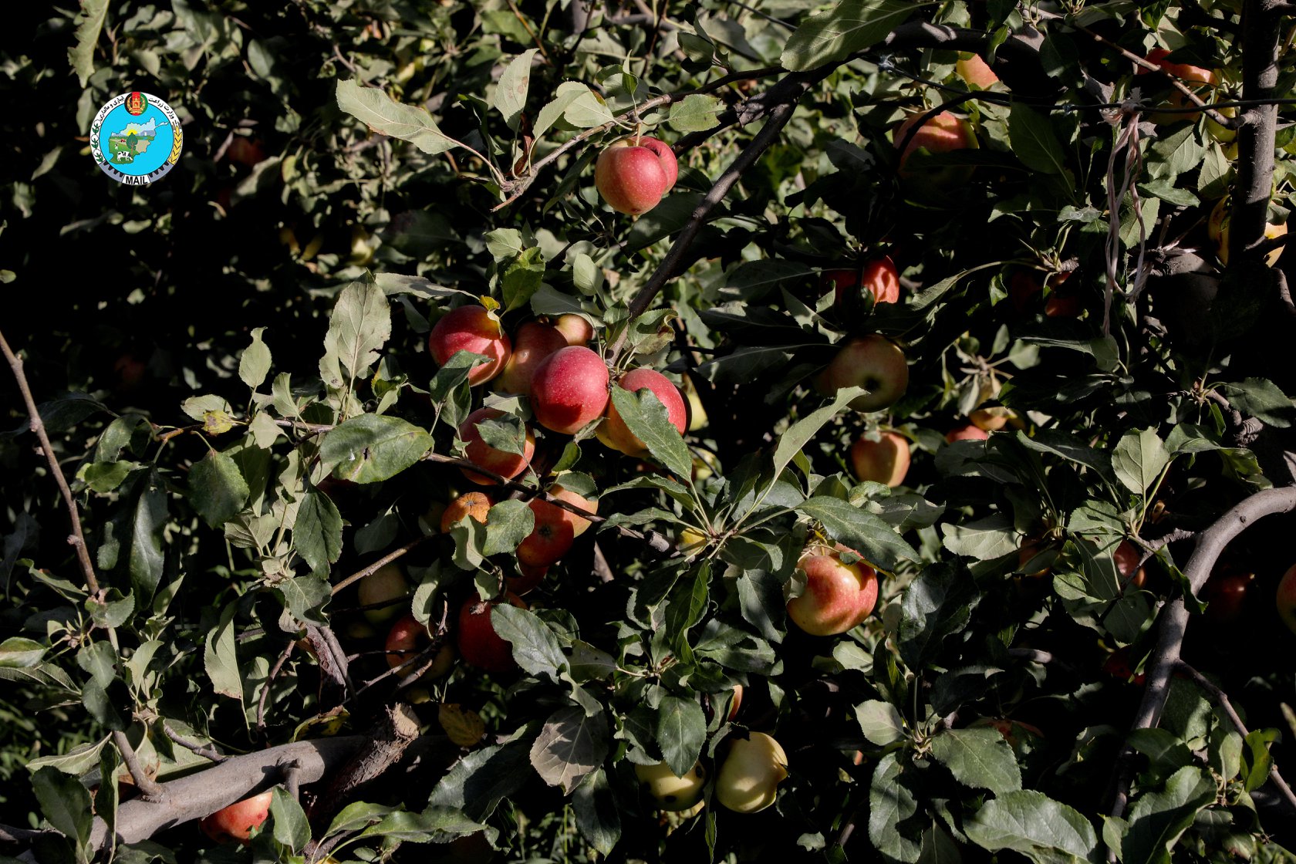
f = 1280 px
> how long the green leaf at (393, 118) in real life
~11.0 centimetres
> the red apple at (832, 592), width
~7.2 centimetres
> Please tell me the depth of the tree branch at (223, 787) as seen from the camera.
~91.9 centimetres
